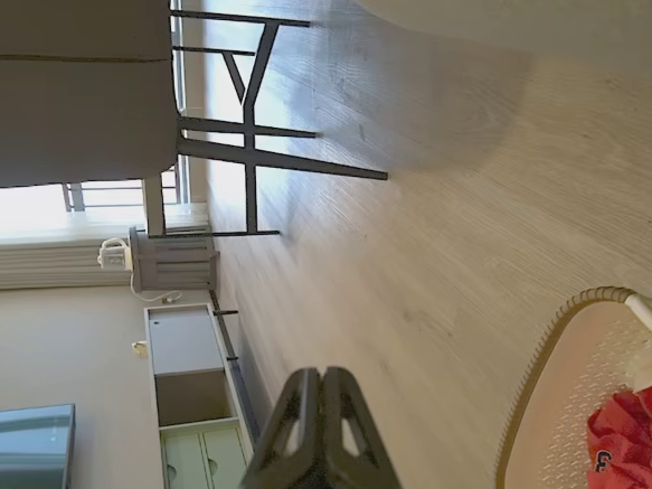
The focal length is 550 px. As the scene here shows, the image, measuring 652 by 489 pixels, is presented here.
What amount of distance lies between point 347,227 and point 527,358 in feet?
2.368

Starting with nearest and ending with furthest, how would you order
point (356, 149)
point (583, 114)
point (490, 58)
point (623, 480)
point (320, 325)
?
point (623, 480) < point (583, 114) < point (490, 58) < point (356, 149) < point (320, 325)

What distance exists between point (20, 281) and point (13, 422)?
52.51 inches

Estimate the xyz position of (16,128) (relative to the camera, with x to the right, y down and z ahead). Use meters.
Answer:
(-0.481, -0.180, 0.862)

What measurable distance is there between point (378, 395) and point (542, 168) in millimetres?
702

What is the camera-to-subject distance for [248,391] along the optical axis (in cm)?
280.8

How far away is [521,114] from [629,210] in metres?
0.223

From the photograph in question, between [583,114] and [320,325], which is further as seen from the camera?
[320,325]

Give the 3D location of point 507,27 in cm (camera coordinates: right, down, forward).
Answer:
(8.9, -10.7, 28.3)

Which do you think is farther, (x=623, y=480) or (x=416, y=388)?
(x=416, y=388)

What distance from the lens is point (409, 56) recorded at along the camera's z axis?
1.058 metres

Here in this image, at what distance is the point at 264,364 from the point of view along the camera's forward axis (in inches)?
94.83

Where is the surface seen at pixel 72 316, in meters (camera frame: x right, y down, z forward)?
(-1.523, 0.429, 3.260)

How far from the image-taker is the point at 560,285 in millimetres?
678

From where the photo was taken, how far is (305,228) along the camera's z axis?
1763 mm

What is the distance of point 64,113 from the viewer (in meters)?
0.891

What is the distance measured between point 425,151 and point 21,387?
2554 mm

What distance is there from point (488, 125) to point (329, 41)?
2.564 ft

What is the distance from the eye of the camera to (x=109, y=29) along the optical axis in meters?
0.884

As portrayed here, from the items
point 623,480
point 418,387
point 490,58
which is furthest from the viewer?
point 418,387

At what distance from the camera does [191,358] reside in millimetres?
2493

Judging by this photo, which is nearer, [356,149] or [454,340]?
[454,340]

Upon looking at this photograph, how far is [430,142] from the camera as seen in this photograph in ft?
3.243
